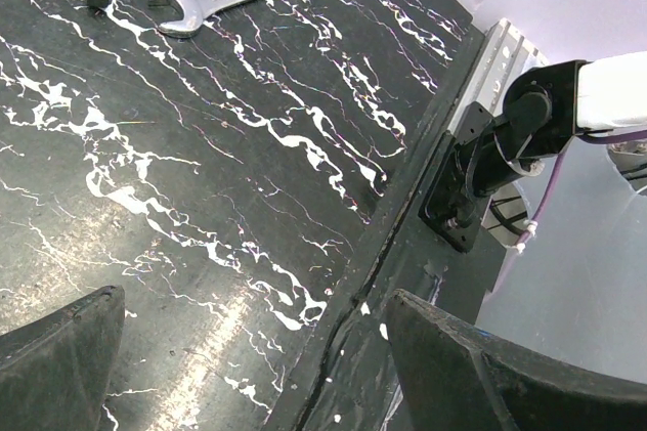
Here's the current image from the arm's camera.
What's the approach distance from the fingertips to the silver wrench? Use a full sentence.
Counting only the direction the gripper points, the silver wrench is ahead of the jaw tips by 31.7 centimetres.

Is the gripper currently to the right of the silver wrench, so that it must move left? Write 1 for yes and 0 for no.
1

